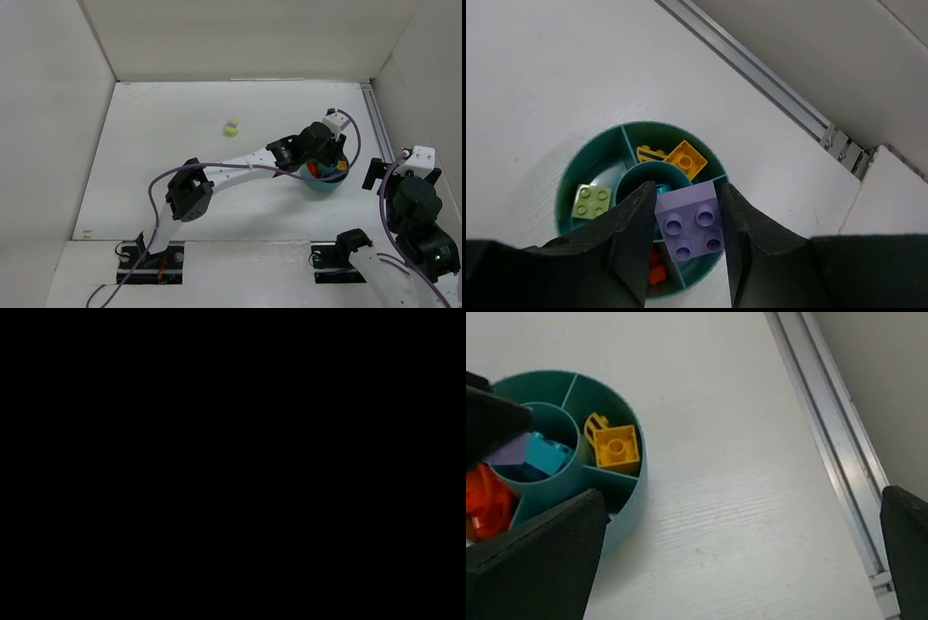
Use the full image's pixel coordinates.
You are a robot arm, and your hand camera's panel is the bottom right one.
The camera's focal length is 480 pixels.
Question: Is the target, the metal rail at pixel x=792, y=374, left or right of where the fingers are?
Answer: The metal rail at pixel x=792, y=374 lies to the gripper's right.

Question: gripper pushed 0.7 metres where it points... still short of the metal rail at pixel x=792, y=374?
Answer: no

